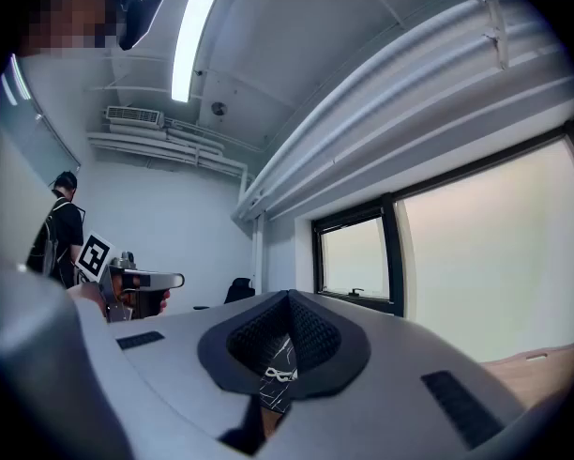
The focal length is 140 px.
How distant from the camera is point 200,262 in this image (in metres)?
1.892

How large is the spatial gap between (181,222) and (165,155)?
1042mm

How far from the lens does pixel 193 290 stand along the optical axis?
1752 mm

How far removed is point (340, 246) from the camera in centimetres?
145.5

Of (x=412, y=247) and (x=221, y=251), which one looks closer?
(x=412, y=247)

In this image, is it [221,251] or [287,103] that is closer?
[287,103]

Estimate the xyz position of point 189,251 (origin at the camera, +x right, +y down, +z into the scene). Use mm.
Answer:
(-1411, 315, 1842)

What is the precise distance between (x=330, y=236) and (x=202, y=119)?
2504 mm

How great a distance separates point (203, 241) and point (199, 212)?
1.518ft

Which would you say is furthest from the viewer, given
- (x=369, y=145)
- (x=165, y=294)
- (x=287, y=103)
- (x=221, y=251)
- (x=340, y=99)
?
(x=221, y=251)

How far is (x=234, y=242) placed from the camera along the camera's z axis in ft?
7.370

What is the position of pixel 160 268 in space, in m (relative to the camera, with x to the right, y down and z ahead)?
(-1.728, 0.547, 1.559)

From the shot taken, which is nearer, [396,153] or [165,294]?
[165,294]

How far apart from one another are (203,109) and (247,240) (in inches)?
84.90

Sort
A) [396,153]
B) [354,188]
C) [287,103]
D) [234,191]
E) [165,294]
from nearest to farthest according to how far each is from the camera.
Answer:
[165,294], [396,153], [354,188], [287,103], [234,191]

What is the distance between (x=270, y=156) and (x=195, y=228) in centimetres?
166.8

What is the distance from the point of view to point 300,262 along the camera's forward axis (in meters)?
1.567

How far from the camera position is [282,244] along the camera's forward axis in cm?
183.9

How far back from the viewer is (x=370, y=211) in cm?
113.4

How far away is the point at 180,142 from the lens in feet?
5.134

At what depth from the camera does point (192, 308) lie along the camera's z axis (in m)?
1.685

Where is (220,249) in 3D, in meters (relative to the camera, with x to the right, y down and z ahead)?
(-1.031, 0.304, 2.106)

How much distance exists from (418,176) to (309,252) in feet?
4.265
